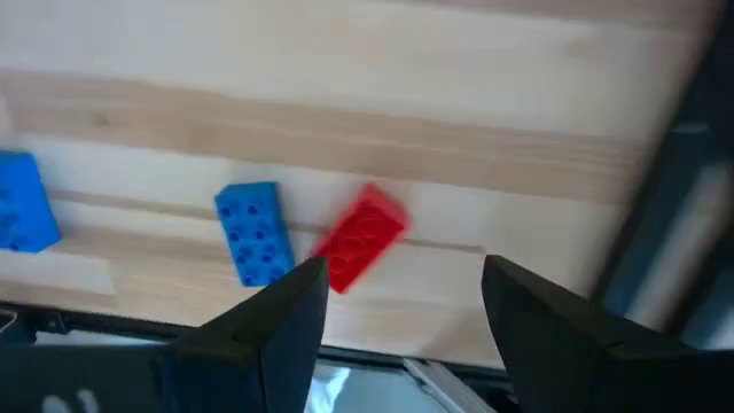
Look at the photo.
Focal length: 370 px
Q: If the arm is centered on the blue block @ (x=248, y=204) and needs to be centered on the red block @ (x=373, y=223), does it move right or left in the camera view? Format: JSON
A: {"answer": "right"}
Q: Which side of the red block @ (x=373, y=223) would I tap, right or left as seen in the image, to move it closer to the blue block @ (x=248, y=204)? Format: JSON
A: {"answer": "right"}
